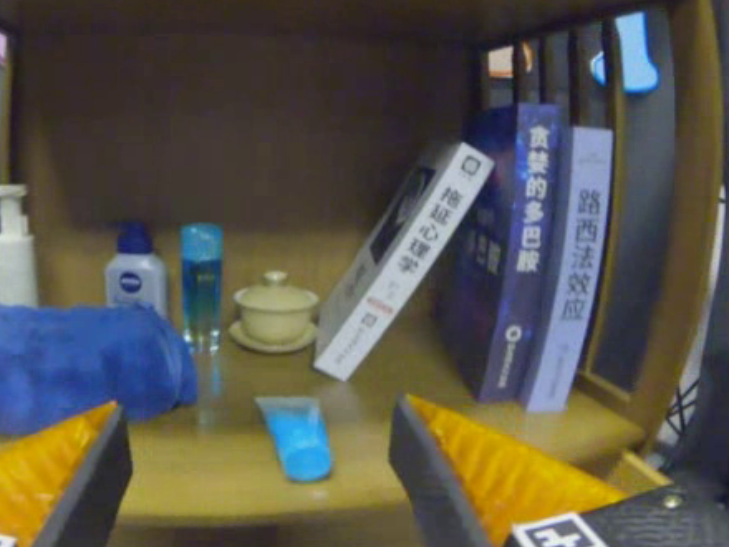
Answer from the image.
The distance between the lens and the spot at 605,138 is 0.365 metres.
Measured from the camera, the closer of the spot at 260,363 and the spot at 574,0 is the spot at 574,0.
Looking through the camera, the spot at 244,146 is about 0.564 metres away.
The spot at 544,365 is at a depth of 0.404 metres.
Seen from the camera, the spot at 468,2 lies at a depth of 0.416 metres.
In the real scene, the spot at 260,363 and the spot at 605,138 are separated by 0.374 metres, point to point.
The depth at the spot at 451,211 is 0.443 metres.
